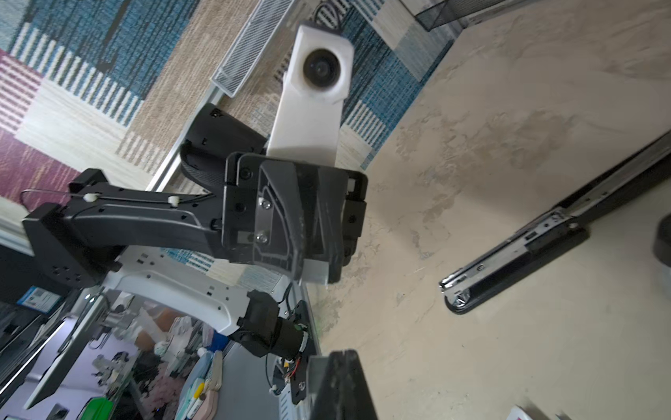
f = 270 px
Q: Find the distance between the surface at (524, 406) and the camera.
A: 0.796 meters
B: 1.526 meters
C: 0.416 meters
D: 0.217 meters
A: D
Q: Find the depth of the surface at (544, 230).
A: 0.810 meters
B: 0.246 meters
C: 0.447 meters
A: B
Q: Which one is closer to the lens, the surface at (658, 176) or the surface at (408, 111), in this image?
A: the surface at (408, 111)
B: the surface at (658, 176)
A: B
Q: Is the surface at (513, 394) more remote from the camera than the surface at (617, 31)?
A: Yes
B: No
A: B
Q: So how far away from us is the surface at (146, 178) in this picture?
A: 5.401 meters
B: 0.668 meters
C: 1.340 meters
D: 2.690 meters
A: B
